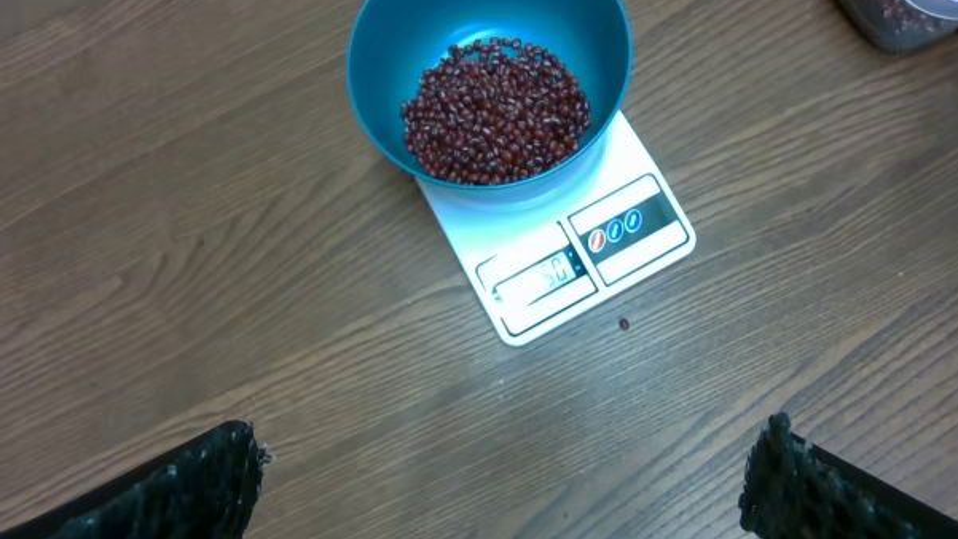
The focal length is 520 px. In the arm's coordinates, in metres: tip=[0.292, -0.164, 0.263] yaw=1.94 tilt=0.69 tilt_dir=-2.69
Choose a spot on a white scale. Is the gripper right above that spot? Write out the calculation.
White scale: pixel (561, 238)
Where the gripper would land: (535, 407)
Offset right in the image ~ 0.018 m
Offset up in the image ~ 0.114 m
Image right, in the arm's axes = (cos(yaw), sin(yaw)) = (cos(1.94), sin(1.94)) = (-0.361, 0.933)
Image up, in the arm's axes = (-sin(yaw), cos(yaw)) = (-0.933, -0.361)
Move = offset right * image right + offset up * image up = 0.018 * (-0.361, 0.933) + 0.114 * (-0.933, -0.361) = (-0.113, -0.024) m
Goal = tip + move = (0.292, -0.164) + (-0.113, -0.024) = (0.179, -0.188) m
Length of the move = sqrt((-0.113)**2 + (-0.024)**2) = 0.116 m
Lined up (within 0.02 m)? 0.116 >= 0.02, so no
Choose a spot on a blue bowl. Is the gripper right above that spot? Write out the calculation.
Blue bowl: pixel (423, 15)
Where the gripper would land: (535, 407)
Offset right in the image ~ -0.075 m
Offset up in the image ~ 0.258 m
Image right, in the arm's axes = (cos(yaw), sin(yaw)) = (cos(1.94), sin(1.94)) = (-0.361, 0.933)
Image up, in the arm's axes = (-sin(yaw), cos(yaw)) = (-0.933, -0.361)
Move = offset right * image right + offset up * image up = -0.075 * (-0.361, 0.933) + 0.258 * (-0.933, -0.361) = (-0.214, -0.163) m
Goal = tip + move = (0.292, -0.164) + (-0.214, -0.163) = (0.078, -0.327) m
Length of the move = sqrt((-0.214)**2 + (-0.163)**2) = 0.269 m
Lined up (within 0.02 m)? 0.269 >= 0.02, so no
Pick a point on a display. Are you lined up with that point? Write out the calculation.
Display: pixel (550, 275)
Where the gripper would land: (535, 407)
Offset right in the image ~ 0.011 m
Offset up in the image ~ 0.089 m
Image right, in the arm's axes = (cos(yaw), sin(yaw)) = (cos(1.94), sin(1.94)) = (-0.361, 0.933)
Image up, in the arm's axes = (-sin(yaw), cos(yaw)) = (-0.933, -0.361)
Move = offset right * image right + offset up * image up = 0.011 * (-0.361, 0.933) + 0.089 * (-0.933, -0.361) = (-0.087, -0.022) m
Goal = tip + move = (0.292, -0.164) + (-0.087, -0.022) = (0.205, -0.186) m
Length of the move = sqrt((-0.087)**2 + (-0.022)**2) = 0.090 m
Lined up (within 0.02 m)? 0.090 >= 0.02, so no
